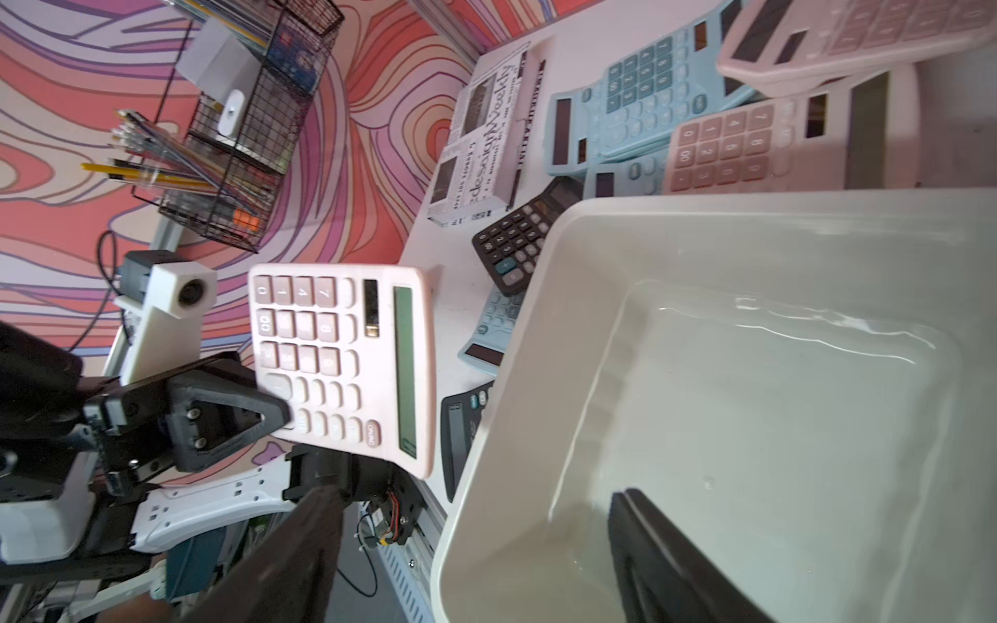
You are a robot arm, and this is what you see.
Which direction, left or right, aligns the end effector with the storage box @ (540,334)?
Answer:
Right
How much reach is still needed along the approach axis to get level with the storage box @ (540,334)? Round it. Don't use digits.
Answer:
Sixteen centimetres
